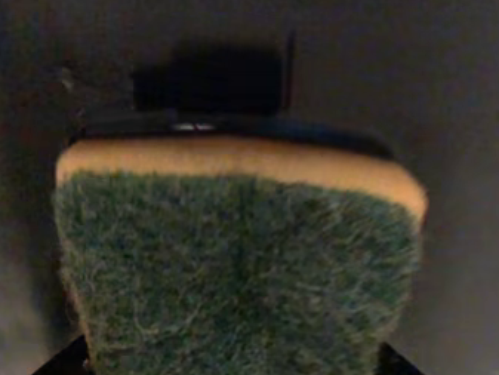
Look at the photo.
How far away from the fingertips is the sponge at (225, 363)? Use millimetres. 23 millimetres
